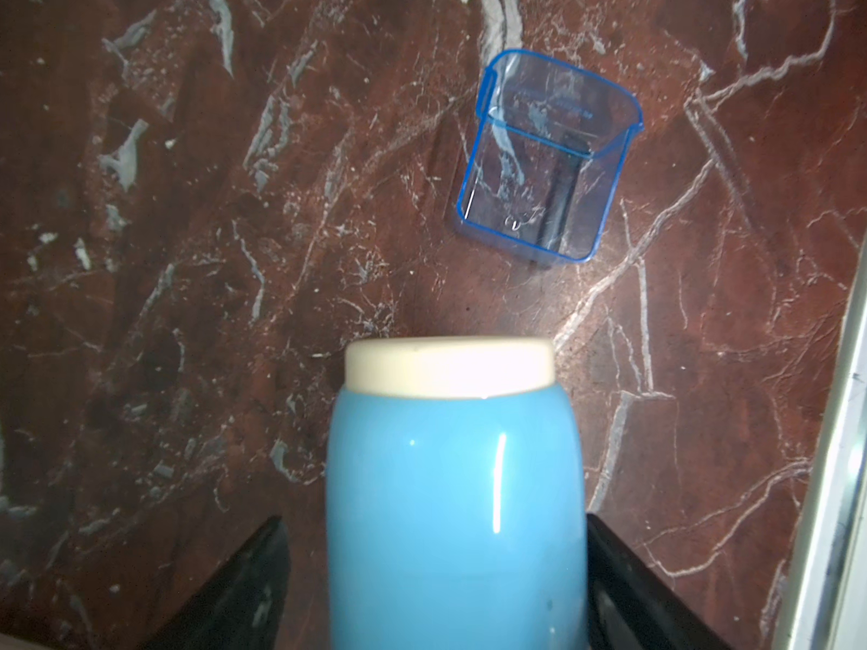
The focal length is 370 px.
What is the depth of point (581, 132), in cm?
15.3
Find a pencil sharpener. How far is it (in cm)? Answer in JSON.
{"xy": [454, 478], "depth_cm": 6.3}
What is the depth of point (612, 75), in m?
0.155
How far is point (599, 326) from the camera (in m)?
0.152
